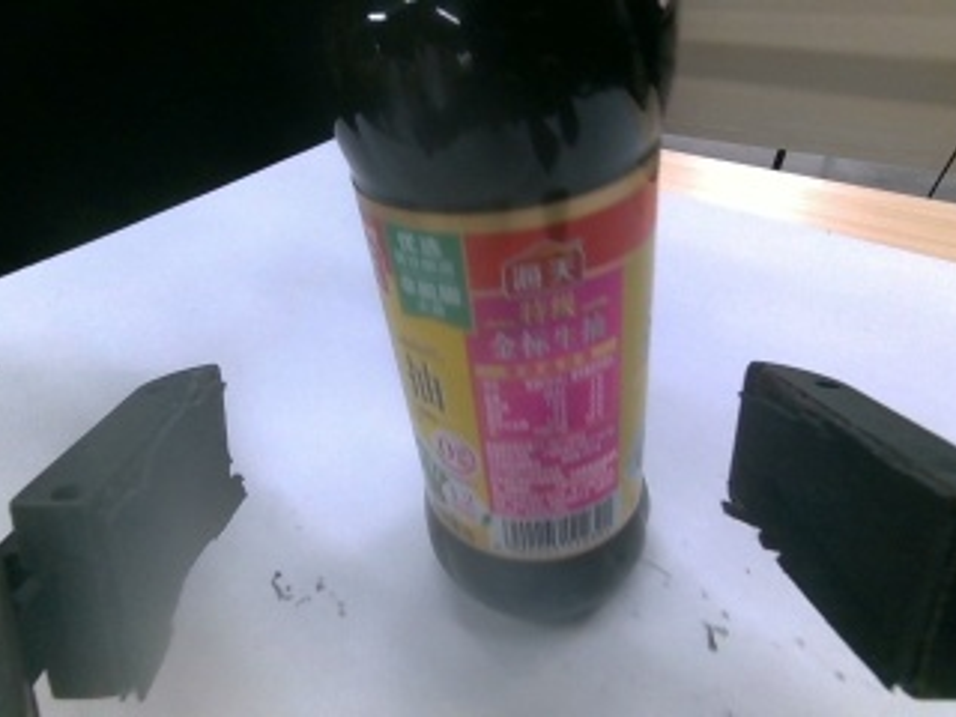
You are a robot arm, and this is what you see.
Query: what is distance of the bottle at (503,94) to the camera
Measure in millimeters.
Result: 101 millimeters.
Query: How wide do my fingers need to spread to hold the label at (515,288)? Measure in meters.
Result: Probably around 0.053 meters.
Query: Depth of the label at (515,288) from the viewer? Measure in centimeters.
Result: 12.2 centimeters, roughly.
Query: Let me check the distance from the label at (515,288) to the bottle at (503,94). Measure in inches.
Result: Around 1.4 inches.
